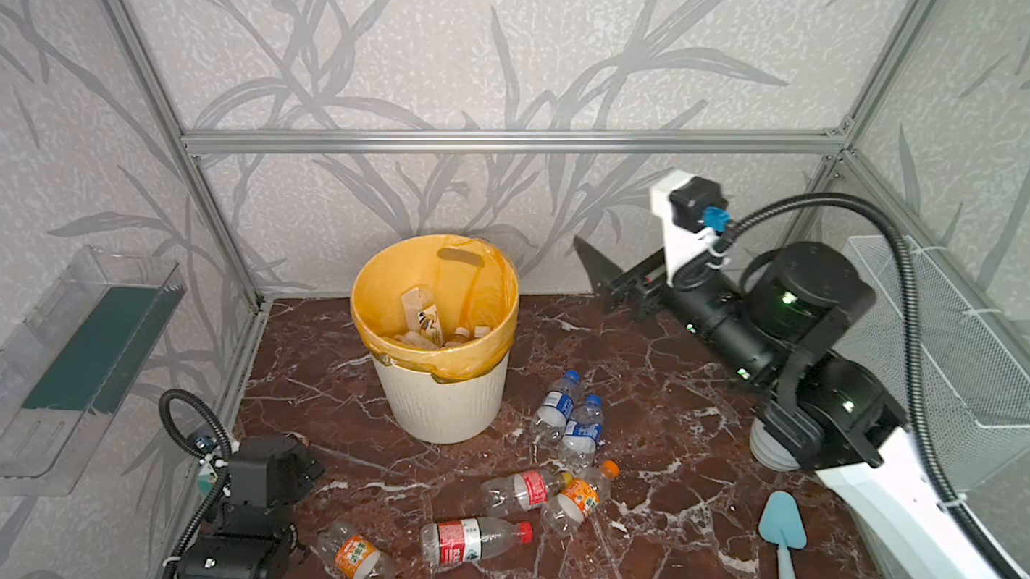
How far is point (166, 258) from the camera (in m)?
0.960
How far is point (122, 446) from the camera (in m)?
0.842
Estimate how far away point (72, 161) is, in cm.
74.5
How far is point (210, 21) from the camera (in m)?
0.823
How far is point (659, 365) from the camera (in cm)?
111.4
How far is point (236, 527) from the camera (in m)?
0.533
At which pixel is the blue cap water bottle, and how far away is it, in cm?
(557, 408), 97.4 cm
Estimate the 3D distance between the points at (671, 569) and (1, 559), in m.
0.906
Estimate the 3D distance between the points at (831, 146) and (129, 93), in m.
1.198
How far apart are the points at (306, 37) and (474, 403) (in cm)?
64.4
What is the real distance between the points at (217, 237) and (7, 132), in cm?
45.4
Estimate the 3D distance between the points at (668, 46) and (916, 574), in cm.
80.1
